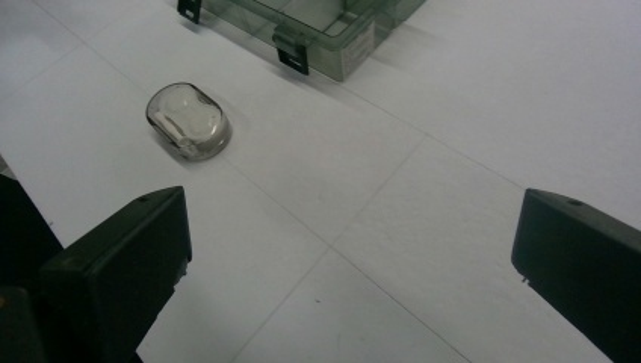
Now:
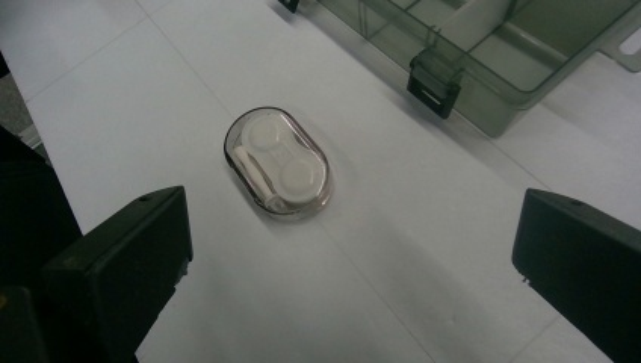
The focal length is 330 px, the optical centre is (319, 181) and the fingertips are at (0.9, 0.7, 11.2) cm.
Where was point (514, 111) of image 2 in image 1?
[338, 55]
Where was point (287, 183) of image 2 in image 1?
[194, 129]
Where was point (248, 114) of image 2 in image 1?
[163, 90]
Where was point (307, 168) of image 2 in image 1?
[208, 117]
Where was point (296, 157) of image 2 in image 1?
[199, 112]
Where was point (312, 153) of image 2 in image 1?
[210, 107]
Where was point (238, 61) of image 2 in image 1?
[157, 63]
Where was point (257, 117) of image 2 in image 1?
[170, 90]
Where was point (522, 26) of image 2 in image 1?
[356, 12]
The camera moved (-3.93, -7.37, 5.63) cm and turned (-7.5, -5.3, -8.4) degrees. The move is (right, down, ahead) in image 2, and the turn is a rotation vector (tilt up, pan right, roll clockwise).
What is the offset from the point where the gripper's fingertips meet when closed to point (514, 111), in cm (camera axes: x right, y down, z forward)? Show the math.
Match in image 1: (338, 55)
Lens distortion: small
With the camera's turn undone = (338, 55) rotated by (7.5, 5.3, 8.4) degrees = (394, 8)
Shift in x = 394 - 514 = -120 px
Pixels from centre = 394 - 319 = 75 px
Depth = (focal length * move right - pixels from centre * move ahead) / shift = (330 * (-3.93) - 75 * 5.63) / (-120) = (-1296.9 - 422.25) / (-120) = -1719.15 / (-120) = 14.3 cm
Right of the camera = (x - centre x) * depth / focal length = (514 - 319) * 14.3 / 330 = 8.4 cm
Down from the camera = (y - centre y) * depth / focal length = (111 - 181) * 14.3 / 330 = -3.0 cm
From the fingertips = (right, down, depth) - fingertips = (8.4, -3.0, 14.3) - (0.9, 0.7, 11.2) = (7.5, -3.7, 3.1) cm
Between the fingers? no
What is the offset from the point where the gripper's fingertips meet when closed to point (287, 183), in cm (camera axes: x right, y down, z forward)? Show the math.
Match in image 1: (194, 129)
Lens distortion: small
With the camera's turn undone = (194, 129) rotated by (7.5, 5.3, 8.4) degrees = (236, 70)
Shift in y = 70 - 183 = -113 px
Pixels from centre = 70 - 181 = -111 px
Depth = (focal length * move down - pixels from centre * move ahead) / shift = (330 * (-7.37) - (-111) * 5.63) / (-113) = (-2432.1 - (-624.93)) / (-113) = -1807.17 / (-113) = 16.0 cm
Right of the camera = (x - centre x) * depth / focal length = (287 - 319) * 16.0 / 330 = -1.6 cm
Down from the camera = (y - centre y) * depth / focal length = (183 - 181) * 16.0 / 330 = 0.1 cm
From the fingertips = (right, down, depth) - fingertips = (-1.6, 0.1, 16.0) - (0.9, 0.7, 11.2) = (-2.5, -0.6, 4.8) cm
Between the fingers? no
